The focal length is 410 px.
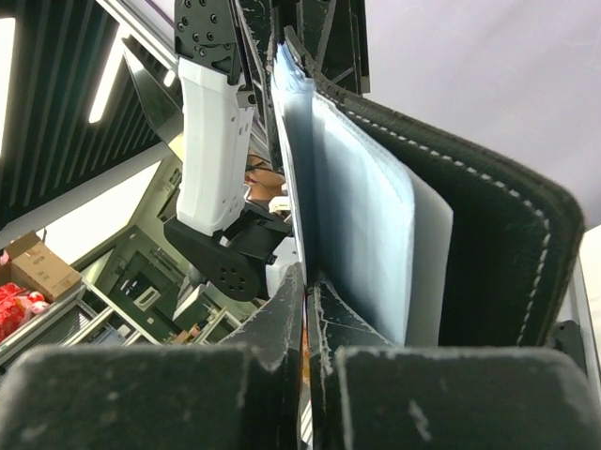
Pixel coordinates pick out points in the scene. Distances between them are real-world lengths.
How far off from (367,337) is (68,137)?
3.854m

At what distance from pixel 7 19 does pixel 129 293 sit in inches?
124.96

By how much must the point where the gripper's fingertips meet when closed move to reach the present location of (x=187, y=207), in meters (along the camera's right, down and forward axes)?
(-0.120, -0.035, 0.276)

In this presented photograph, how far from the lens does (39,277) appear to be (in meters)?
3.186

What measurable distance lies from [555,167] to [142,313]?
4.743 m

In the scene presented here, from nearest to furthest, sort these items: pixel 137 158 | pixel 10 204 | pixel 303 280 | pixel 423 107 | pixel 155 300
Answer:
pixel 303 280 → pixel 423 107 → pixel 10 204 → pixel 137 158 → pixel 155 300

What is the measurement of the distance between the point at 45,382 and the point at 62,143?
3903 millimetres

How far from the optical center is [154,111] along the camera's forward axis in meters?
0.766

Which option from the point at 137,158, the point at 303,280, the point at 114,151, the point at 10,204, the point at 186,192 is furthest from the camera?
the point at 137,158

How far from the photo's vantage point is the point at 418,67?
1.909ft

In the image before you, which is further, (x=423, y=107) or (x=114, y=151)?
(x=114, y=151)

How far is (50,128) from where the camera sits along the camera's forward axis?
10.140 ft

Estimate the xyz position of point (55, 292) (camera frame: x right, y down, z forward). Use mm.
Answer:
(-1899, 522, 3179)

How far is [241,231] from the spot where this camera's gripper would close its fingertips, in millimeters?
302

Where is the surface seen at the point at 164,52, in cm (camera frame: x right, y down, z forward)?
(-24.1, -30.7, 72.6)

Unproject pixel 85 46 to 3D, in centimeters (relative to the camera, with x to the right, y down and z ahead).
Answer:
(-143.1, -119.4, 272.9)

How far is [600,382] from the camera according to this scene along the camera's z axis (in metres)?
0.376

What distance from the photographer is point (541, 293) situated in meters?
0.077

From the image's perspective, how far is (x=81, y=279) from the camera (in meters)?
3.357

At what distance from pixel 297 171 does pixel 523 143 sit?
1.855 feet

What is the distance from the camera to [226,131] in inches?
14.79

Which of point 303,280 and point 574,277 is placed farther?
point 574,277

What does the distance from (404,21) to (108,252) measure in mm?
4729

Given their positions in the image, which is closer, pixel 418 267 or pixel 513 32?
pixel 418 267

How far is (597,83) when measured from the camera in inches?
19.59

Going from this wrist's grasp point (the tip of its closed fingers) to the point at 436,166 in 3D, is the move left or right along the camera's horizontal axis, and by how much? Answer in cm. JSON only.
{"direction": "right", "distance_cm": 2.7}

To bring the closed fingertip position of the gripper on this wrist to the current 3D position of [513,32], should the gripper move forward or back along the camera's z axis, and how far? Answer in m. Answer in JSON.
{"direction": "forward", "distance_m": 0.360}
